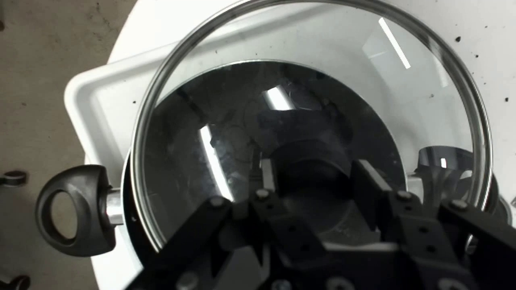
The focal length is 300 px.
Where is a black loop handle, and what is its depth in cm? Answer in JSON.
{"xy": [81, 181], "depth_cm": 26.7}
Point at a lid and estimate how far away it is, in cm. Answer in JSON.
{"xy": [327, 81], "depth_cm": 22.2}
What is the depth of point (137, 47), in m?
0.35
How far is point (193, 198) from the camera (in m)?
0.22
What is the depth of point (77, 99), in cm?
33.2
